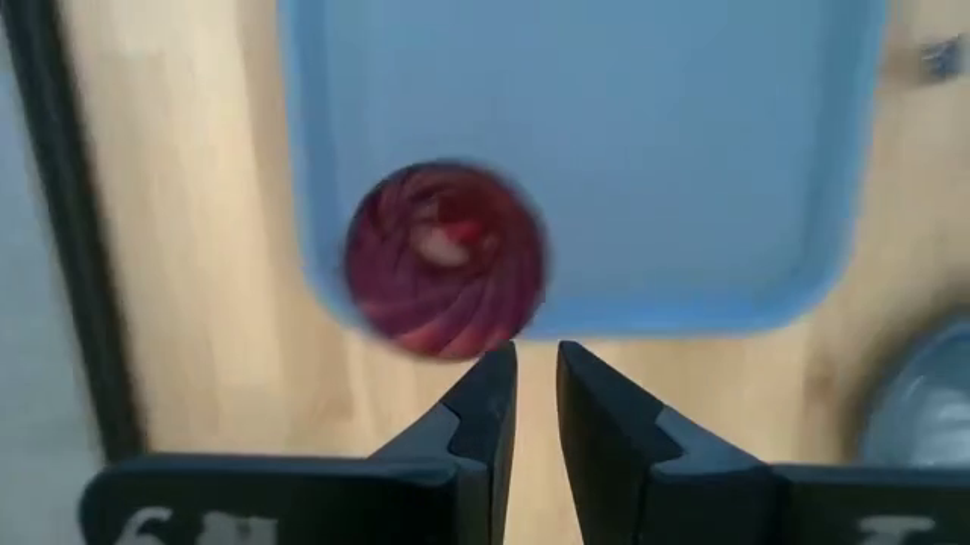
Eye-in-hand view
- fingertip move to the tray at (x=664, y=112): 10.1 cm right, 4.8 cm up, 23.2 cm forward
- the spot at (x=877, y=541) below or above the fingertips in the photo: below
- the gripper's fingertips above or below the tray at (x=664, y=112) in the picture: below
